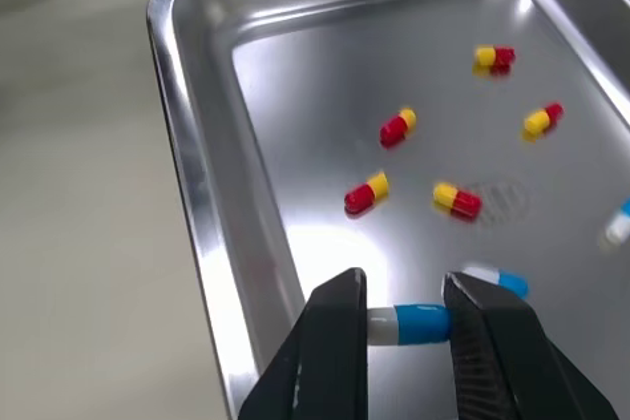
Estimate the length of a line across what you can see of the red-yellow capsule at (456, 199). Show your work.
True span ≈ 1.9 cm
Opposite edges: (434, 190), (480, 210)
Span in the image = √((480 - 434)² + (210 - 190)²) = 50 px
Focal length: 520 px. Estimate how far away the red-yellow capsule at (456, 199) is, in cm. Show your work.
Distance = focal length · true span / span in the image = 520 · 1.9 / 50 = 19.8 cm
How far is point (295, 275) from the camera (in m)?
0.180
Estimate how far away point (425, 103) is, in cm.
22.6
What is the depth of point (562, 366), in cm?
7.0
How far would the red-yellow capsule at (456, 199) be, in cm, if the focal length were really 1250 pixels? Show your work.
Distance = focal length · true span / span in the image = 1250 · 1.9 / 50 = 47.5 cm
